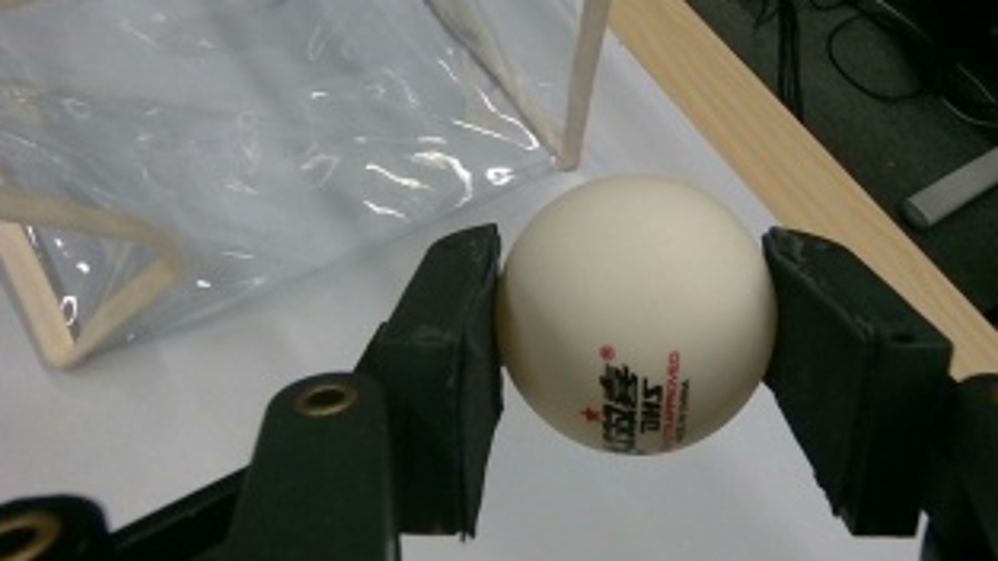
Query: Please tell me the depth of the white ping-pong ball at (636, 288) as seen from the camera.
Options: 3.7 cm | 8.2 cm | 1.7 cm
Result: 8.2 cm
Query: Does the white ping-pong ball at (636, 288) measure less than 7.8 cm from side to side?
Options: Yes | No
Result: Yes
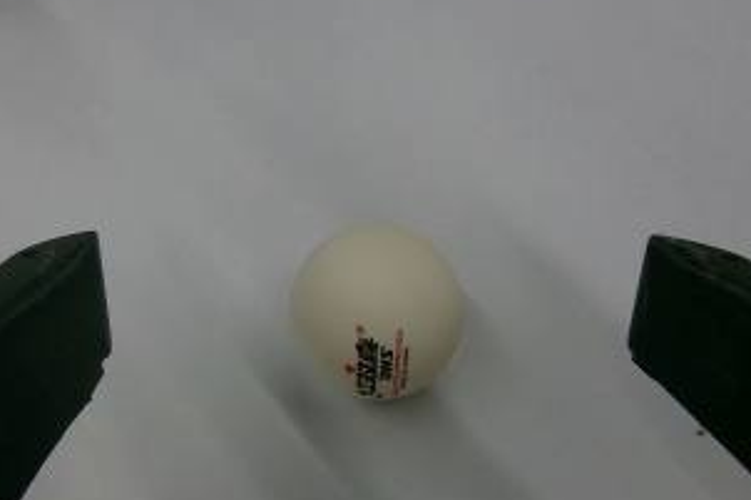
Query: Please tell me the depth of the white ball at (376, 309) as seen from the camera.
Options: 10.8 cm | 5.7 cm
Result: 10.8 cm
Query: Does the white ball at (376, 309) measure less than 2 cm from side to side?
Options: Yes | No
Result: No
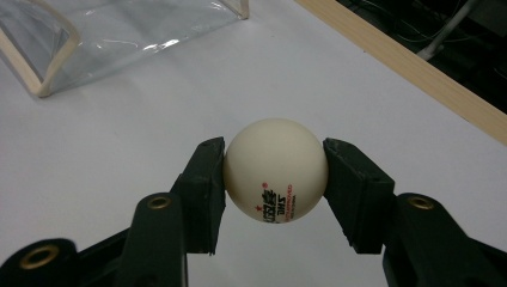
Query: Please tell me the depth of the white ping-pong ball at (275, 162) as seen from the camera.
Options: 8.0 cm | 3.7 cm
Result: 8.0 cm
